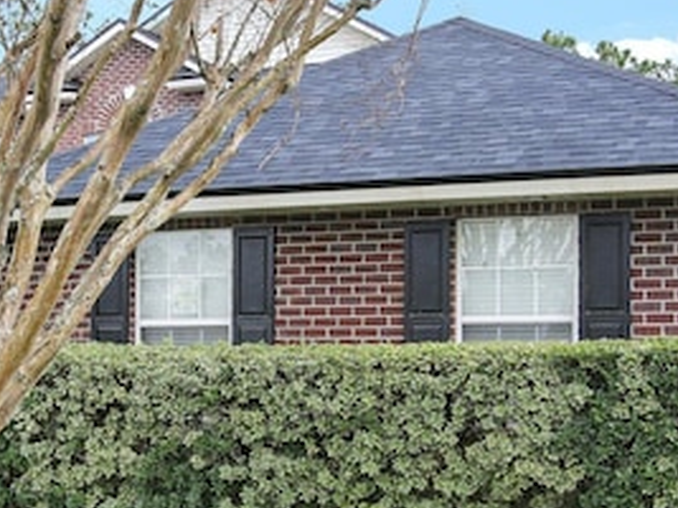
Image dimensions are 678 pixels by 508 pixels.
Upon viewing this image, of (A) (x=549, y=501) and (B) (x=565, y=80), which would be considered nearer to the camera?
(A) (x=549, y=501)

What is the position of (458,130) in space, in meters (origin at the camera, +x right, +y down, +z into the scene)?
(1.13, -1.16, 9.72)

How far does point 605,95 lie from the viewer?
9939 mm

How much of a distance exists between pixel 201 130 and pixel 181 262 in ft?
18.8

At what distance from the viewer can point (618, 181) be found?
8237 millimetres

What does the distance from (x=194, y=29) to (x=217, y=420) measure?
3.34 meters

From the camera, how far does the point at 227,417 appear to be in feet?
23.2

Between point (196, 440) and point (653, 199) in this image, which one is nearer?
point (196, 440)

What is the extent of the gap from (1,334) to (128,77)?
15785mm

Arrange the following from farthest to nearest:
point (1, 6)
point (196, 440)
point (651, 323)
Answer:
point (651, 323) → point (196, 440) → point (1, 6)

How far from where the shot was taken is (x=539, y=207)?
29.4ft

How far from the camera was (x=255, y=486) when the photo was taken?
693 cm

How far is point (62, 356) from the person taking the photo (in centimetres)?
755

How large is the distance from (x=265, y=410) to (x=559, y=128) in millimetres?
4115

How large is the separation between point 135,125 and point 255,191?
522 cm

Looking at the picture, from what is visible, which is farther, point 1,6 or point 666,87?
point 666,87

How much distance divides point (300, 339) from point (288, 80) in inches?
195

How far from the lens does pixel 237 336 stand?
31.5 feet

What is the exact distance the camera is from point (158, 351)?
24.8ft

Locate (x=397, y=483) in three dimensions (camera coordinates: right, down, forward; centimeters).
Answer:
(39, 155, 668)

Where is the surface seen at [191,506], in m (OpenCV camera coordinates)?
(-1.06, 1.82, 7.06)

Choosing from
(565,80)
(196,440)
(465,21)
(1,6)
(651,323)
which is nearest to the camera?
(1,6)

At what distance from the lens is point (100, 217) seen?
4.19 meters
